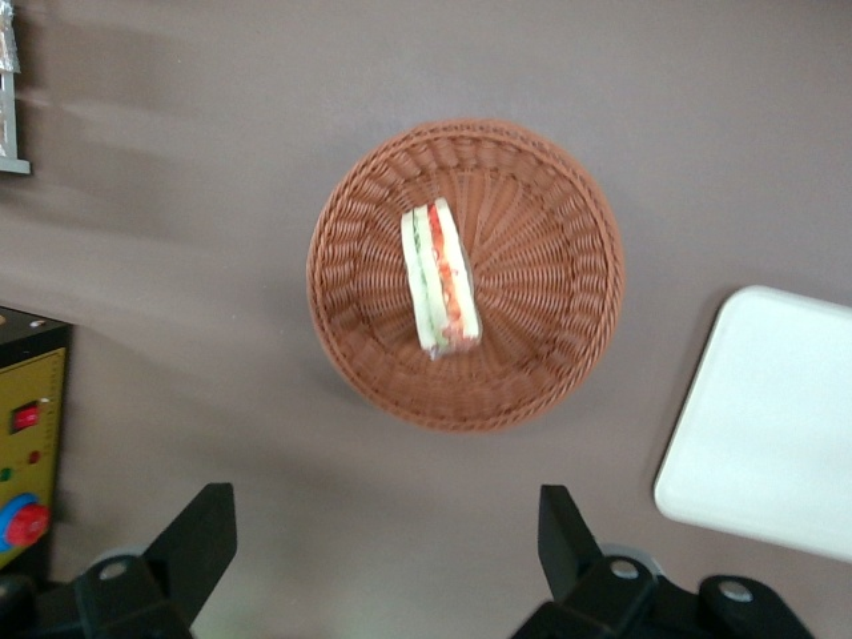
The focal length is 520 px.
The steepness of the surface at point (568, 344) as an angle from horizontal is 60°.
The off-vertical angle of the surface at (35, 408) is 2°.
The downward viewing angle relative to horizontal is 78°.
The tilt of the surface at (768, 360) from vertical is 90°.
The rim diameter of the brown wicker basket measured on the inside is 10.8 inches.
